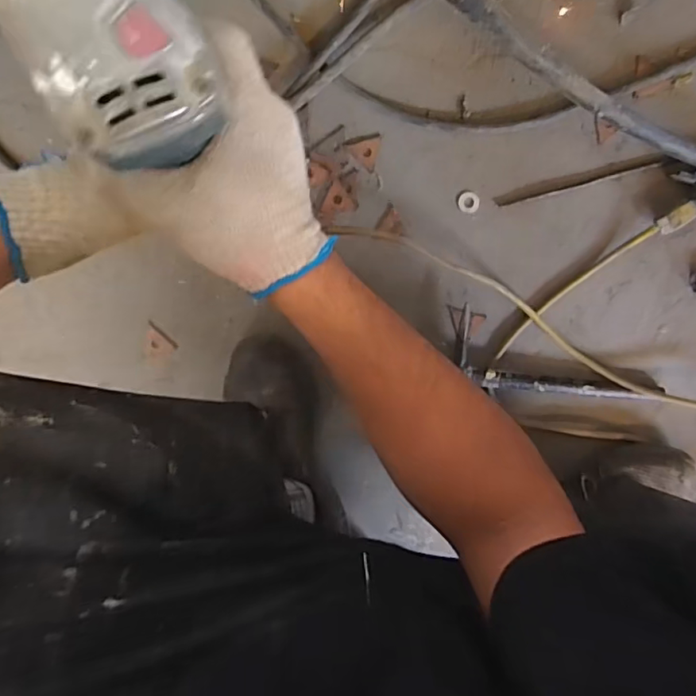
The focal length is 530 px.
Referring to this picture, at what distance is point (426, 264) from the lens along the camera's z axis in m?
0.576

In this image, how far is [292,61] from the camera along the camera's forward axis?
54.7 centimetres

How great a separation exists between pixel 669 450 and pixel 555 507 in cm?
37.3

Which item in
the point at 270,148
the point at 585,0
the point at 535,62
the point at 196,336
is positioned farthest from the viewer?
the point at 196,336

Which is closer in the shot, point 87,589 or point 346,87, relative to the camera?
point 87,589

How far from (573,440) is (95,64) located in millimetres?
579

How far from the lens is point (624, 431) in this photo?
60.2 centimetres

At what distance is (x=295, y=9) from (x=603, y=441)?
1.965 ft

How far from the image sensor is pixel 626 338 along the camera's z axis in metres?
0.577

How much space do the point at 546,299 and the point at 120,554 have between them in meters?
0.466

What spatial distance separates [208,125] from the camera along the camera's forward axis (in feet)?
0.742

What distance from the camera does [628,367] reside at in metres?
0.584

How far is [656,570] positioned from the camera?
0.942ft

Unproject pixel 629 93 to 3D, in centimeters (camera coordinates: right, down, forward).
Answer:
(30.6, -27.6, 50.5)

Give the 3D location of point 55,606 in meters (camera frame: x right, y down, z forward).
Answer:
(-0.124, 0.108, 0.272)

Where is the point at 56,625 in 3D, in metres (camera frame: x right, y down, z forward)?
(-0.124, 0.118, 0.277)

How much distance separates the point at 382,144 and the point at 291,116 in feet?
1.062

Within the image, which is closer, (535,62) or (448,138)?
(535,62)

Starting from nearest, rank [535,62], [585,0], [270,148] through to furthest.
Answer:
1. [270,148]
2. [535,62]
3. [585,0]

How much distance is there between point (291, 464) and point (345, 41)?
0.441 meters

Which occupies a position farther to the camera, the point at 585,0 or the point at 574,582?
the point at 585,0

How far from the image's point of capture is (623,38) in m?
0.492

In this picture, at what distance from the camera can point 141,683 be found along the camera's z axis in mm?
299
